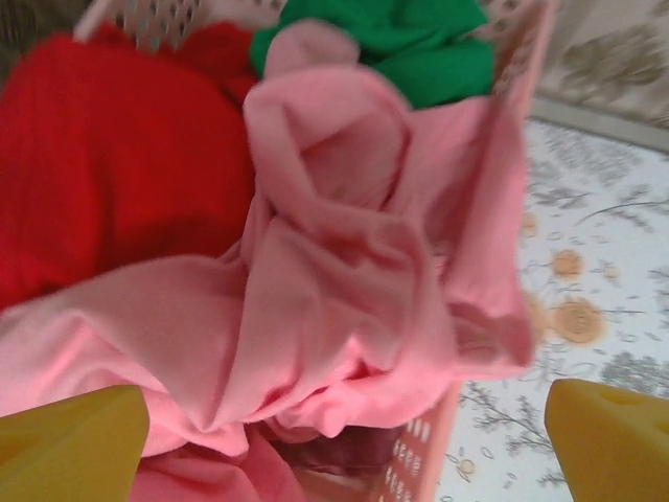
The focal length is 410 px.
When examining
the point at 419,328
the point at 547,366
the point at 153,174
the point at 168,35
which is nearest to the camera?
the point at 419,328

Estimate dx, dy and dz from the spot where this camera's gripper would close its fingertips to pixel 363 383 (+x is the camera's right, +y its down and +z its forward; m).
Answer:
(0.008, 0.019, 0.071)

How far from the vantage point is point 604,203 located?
28.7 centimetres

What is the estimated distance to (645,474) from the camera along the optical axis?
0.064m

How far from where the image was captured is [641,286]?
26.9 cm

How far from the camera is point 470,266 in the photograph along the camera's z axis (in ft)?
0.594

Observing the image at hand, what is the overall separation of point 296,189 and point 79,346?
0.096 metres

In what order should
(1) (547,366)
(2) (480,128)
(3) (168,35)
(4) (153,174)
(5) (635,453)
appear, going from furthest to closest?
(3) (168,35), (1) (547,366), (2) (480,128), (4) (153,174), (5) (635,453)

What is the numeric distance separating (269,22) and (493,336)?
29.1cm

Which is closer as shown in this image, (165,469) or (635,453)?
(635,453)

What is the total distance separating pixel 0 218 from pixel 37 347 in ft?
0.171

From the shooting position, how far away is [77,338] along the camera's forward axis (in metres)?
0.143

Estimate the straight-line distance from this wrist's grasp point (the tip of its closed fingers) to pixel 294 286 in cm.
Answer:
5.9

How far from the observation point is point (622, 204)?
0.287 m

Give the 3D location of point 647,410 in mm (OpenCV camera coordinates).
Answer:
(57, 29, 74)

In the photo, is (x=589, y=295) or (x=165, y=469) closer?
(x=165, y=469)

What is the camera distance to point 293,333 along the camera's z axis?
0.140m

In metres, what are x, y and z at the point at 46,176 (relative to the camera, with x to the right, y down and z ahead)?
(-0.117, -0.030, 0.161)

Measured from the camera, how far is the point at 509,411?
9.70 inches

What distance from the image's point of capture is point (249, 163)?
0.184m

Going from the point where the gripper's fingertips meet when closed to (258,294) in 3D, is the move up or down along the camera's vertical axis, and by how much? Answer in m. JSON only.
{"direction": "up", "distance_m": 0.019}

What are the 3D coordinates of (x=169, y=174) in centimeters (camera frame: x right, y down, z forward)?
(-7.2, -3.3, 17.5)

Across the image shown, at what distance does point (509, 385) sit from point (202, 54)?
28.4 centimetres

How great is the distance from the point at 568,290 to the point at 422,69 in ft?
0.567

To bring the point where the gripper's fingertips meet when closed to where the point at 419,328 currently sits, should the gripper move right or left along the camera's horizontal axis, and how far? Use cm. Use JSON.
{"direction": "right", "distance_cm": 2.8}

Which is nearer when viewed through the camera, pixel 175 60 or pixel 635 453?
pixel 635 453

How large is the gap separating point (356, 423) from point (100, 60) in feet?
0.661
